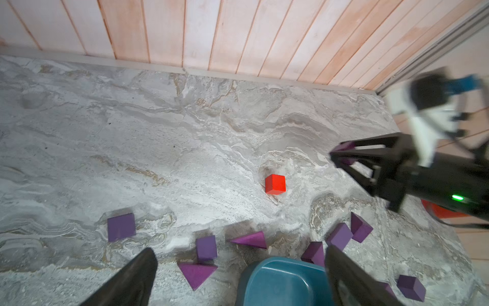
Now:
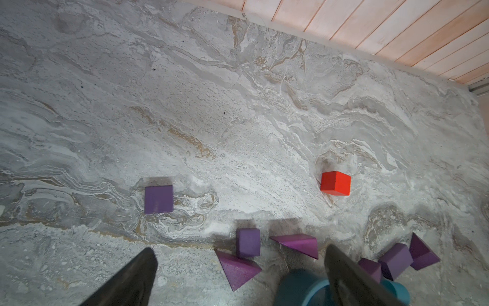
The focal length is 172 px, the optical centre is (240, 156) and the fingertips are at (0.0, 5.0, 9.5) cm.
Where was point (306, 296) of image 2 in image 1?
[250, 276]
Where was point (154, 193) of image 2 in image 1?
[115, 223]
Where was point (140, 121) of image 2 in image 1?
[100, 166]
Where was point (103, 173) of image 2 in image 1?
[69, 215]
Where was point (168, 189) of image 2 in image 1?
[129, 216]
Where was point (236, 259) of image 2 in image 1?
[197, 265]
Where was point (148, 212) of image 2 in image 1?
[112, 240]
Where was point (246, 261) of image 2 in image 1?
[205, 265]
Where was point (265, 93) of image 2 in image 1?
[207, 125]
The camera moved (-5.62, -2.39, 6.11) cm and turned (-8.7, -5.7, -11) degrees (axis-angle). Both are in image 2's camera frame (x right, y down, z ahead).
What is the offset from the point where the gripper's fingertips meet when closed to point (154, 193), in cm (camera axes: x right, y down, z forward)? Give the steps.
Match in image 1: (115, 223)
Lens distortion: small, but non-square pixels can throw off triangulation
Depth ≈ 19.7 cm
Right of the camera ≈ -9.9 cm
Down from the camera ≈ 4.0 cm
From the fingertips = (right, down, depth) − fingertips = (-9.9, 4.0, 19.7) − (0.0, 5.0, 9.5) = (-9.9, -1.0, 10.2) cm
Between the fingers? no
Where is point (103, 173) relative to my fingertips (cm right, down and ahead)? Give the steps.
Match in image 1: (69, 215)
Lens distortion: small, but non-square pixels can throw off triangulation
Depth ≈ 19.8 cm
Right of the camera = (x − centre x) × depth ÷ focal length = (103 − 240) × 19.8 ÷ 172 = -15.8 cm
Down from the camera = (y − centre y) × depth ÷ focal length = (173 − 156) × 19.8 ÷ 172 = 2.0 cm
From the fingertips = (right, down, depth) − fingertips = (-15.8, 2.0, 19.8) − (0.0, 5.0, 9.5) = (-15.8, -3.0, 10.3) cm
Between the fingers? no
